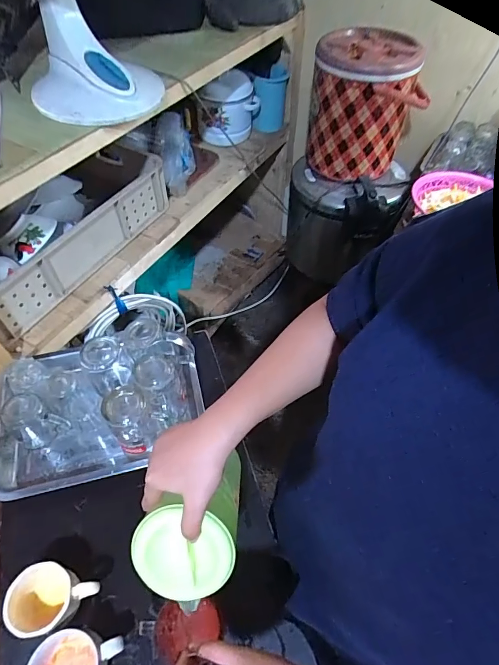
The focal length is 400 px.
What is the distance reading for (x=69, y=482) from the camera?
60.6 cm

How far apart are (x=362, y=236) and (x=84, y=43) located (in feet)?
2.639

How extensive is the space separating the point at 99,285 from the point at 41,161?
0.314 m

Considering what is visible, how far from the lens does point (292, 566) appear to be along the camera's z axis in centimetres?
46.5

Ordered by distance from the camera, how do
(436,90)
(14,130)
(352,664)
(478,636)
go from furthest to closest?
(436,90) > (14,130) > (352,664) > (478,636)

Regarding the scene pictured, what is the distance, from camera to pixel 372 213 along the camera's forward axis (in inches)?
44.61

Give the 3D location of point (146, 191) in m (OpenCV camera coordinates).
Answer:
(-0.260, -0.358, 1.005)

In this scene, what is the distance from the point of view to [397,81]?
1004 millimetres

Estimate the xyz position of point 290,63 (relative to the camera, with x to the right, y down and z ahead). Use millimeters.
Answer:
(136, -891, 1319)

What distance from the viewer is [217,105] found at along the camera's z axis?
1213 mm

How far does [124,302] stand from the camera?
0.994 metres

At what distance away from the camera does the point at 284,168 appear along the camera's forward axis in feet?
5.447

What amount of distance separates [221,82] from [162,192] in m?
0.389

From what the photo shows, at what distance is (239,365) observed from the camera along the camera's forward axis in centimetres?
160.4

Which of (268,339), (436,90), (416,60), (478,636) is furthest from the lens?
(268,339)

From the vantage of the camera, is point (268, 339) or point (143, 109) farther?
point (268, 339)

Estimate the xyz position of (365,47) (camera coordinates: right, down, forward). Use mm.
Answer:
(301, -739, 1030)

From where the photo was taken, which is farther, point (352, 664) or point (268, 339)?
point (268, 339)

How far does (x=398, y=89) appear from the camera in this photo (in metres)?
1.021

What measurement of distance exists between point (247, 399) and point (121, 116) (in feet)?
2.055

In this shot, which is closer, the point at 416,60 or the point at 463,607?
the point at 463,607

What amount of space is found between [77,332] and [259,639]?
2.327 ft

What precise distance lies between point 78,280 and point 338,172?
0.801m
